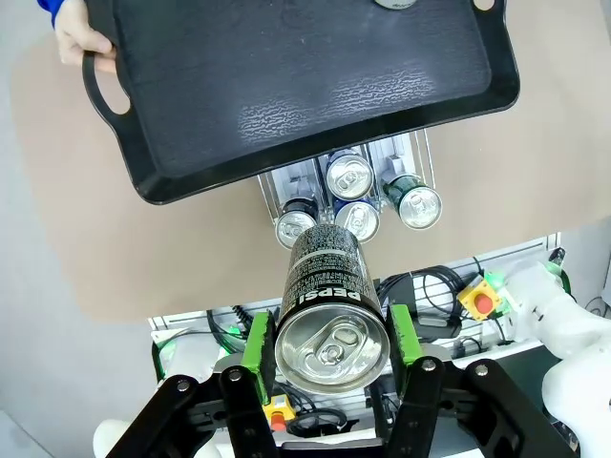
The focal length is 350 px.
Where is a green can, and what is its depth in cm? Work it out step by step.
Pixel: (416, 202)
Opposite edges: (397, 212), (431, 188)
Apparent span = sqrt((431 - 397)**2 + (212 - 188)**2) = 42 px
True span ~ 4.8 cm
Distance = focal length * true span / apparent span = 350 * 4.8 / 42 = 40.0 cm
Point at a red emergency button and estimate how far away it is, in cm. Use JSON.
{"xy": [279, 425], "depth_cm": 77.8}
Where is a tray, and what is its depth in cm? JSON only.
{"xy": [242, 88], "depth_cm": 31.4}
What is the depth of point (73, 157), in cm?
52.1
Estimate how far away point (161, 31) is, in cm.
28.8
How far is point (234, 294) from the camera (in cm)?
60.0
